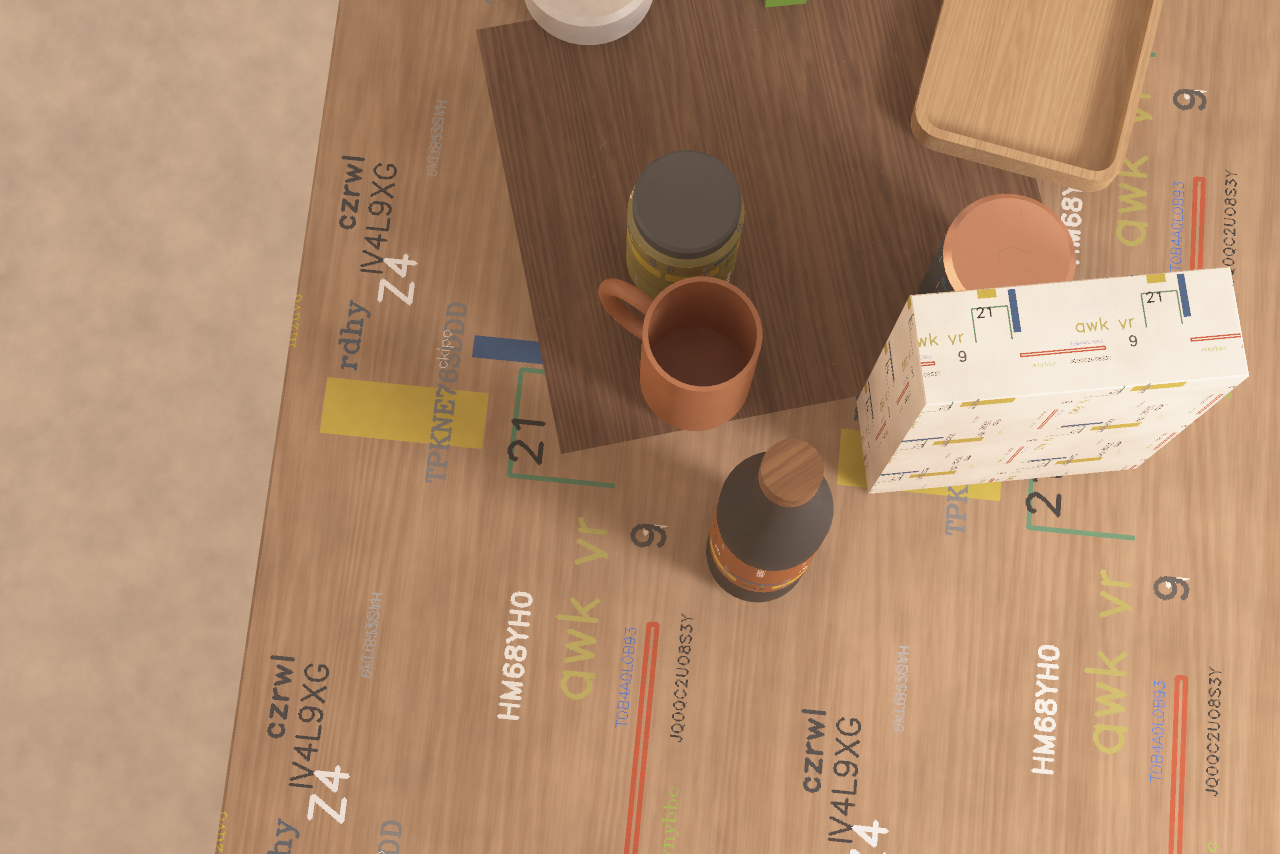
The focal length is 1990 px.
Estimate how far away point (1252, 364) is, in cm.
120.5
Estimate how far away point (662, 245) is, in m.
1.106
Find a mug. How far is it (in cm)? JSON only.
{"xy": [691, 347], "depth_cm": 119.7}
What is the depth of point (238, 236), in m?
2.087
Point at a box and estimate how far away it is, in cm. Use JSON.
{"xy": [1047, 378], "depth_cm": 97.5}
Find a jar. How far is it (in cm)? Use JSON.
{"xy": [683, 221], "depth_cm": 110.8}
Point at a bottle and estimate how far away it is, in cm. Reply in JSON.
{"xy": [769, 521], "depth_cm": 99.9}
